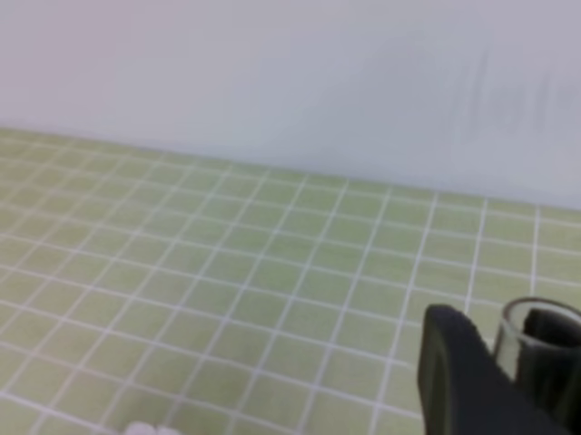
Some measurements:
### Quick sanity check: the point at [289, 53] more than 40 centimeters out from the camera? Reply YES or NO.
YES

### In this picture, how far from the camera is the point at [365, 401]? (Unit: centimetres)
40.4 centimeters

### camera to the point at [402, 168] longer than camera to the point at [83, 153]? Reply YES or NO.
NO

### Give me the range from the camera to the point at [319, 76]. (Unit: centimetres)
55.5 centimeters

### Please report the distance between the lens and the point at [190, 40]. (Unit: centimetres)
58.4 centimeters

